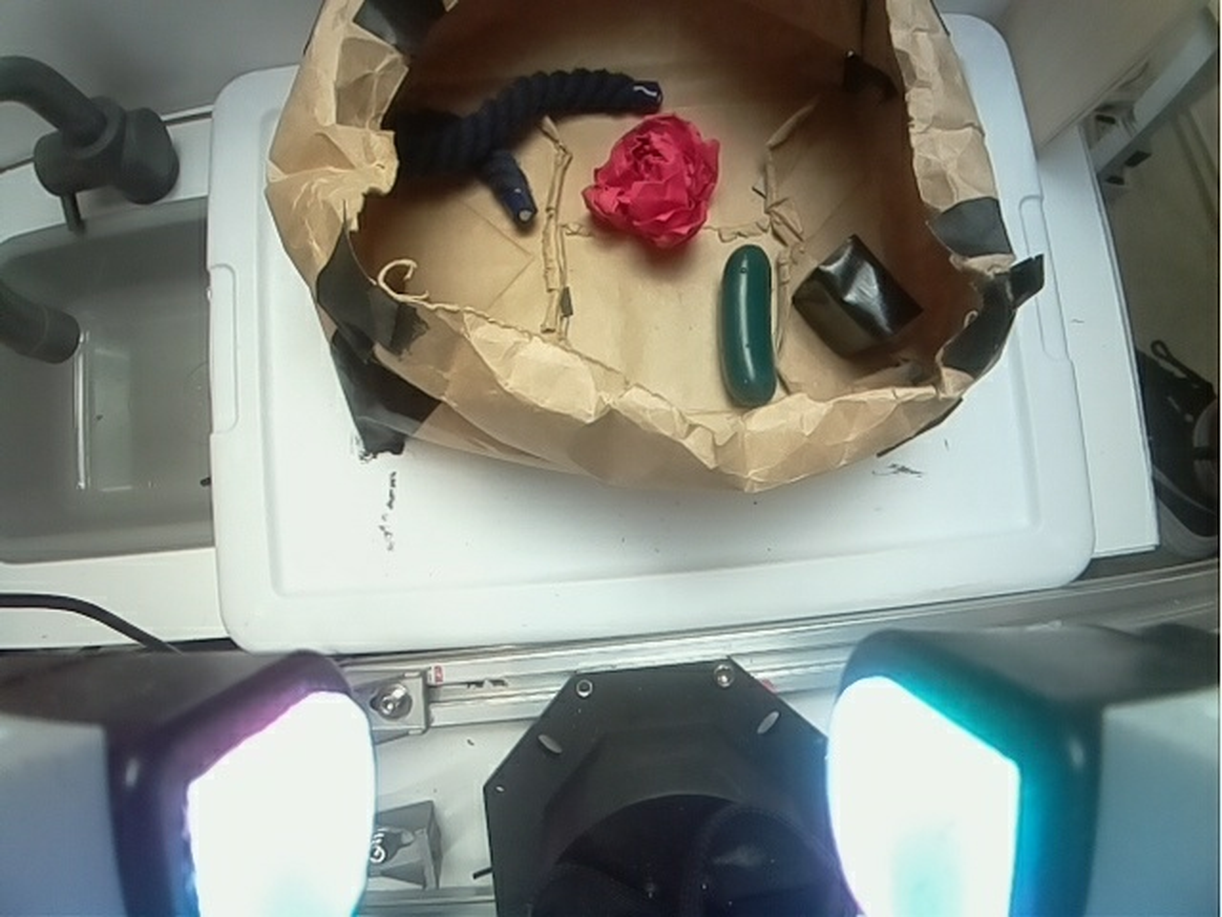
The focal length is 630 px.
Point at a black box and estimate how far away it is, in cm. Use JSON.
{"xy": [860, 297], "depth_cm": 24.9}
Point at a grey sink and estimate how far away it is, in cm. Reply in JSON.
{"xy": [96, 421], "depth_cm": 32.6}
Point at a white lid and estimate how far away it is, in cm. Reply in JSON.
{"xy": [629, 554], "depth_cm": 29.1}
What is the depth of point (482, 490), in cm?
29.5
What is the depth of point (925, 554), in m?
0.288
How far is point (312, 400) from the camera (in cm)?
30.0
